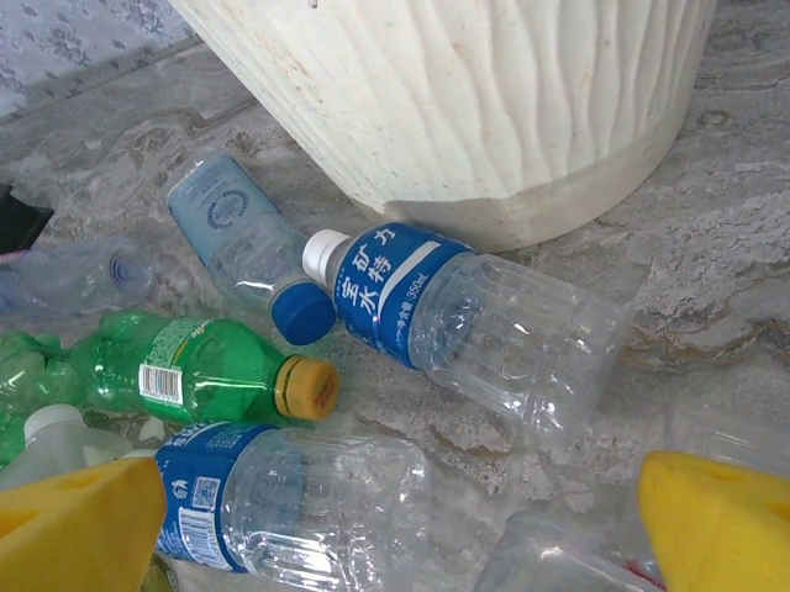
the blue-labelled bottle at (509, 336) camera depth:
180 mm
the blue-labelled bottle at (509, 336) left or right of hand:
right
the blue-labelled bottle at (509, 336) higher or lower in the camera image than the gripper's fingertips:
higher
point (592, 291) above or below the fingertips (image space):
above
